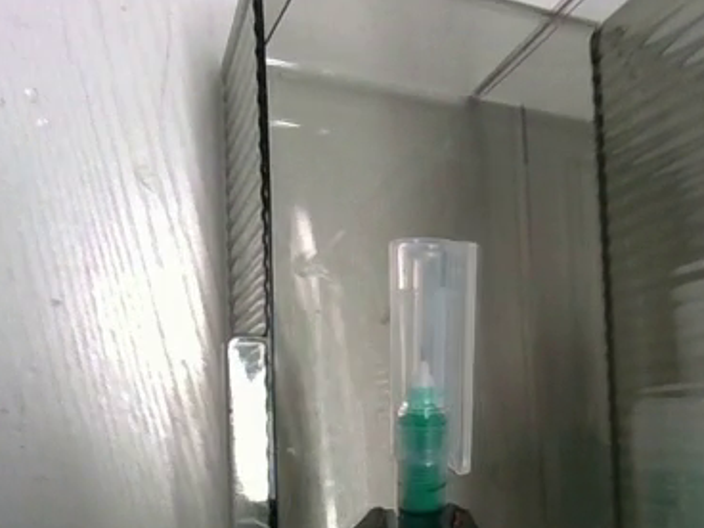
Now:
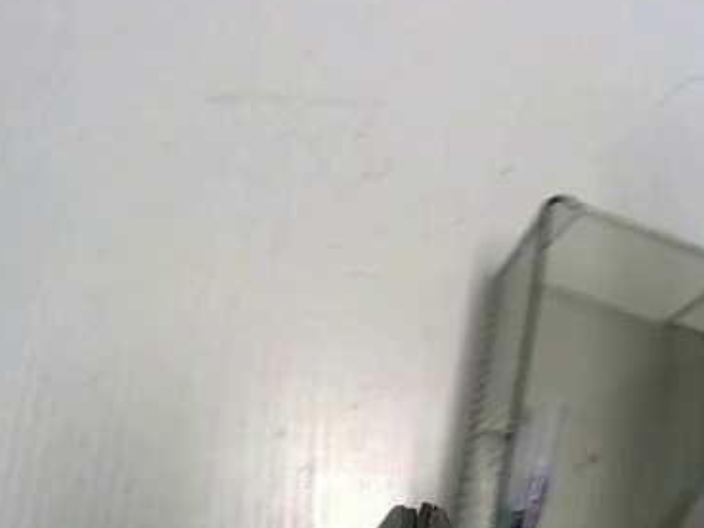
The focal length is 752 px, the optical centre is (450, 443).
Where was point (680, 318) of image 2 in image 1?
[485, 93]
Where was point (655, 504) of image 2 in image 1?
[486, 342]
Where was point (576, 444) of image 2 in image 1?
[377, 287]
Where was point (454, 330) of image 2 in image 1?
[178, 158]
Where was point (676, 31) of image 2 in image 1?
out of view
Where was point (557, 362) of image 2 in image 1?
[332, 180]
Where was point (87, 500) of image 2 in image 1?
out of view
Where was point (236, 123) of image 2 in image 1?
out of view
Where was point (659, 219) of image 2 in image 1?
out of view
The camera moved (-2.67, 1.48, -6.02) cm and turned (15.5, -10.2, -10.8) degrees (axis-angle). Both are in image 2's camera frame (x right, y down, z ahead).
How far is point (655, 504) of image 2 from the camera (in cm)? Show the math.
Same point in image 1: (486, 342)
Lens distortion: small
With the camera's turn undone = (486, 342) rotated by (-15.5, 10.2, 10.8) degrees = (622, 568)
Parallax in y = 568 - 504 = 64 px
Pixels from centre = 568 - 443 = 125 px
Depth = (focal length * move down - pixels from centre * move ahead) / parallax = (752 * 1.48 - 125 * (-6.02)) / 64 = (1112.96 - (-752.5)) / 64 = 1865.46 / 64 = 29.1 cm
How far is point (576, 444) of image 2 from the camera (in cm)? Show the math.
Same point in image 1: (377, 287)
Lens distortion: small
With the camera's turn undone = (377, 287) rotated by (-15.5, 10.2, 10.8) degrees = (522, 494)
Parallax in x = 522 - 576 = -54 px
Pixels from centre = 522 - 450 = 72 px
Depth = (focal length * move right - pixels from centre * move ahead) / parallax = (752 * (-2.67) - 72 * (-6.02)) / (-54) = (-2007.84 - (-433.44)) / (-54) = -1574.4 / (-54) = 29.2 cm
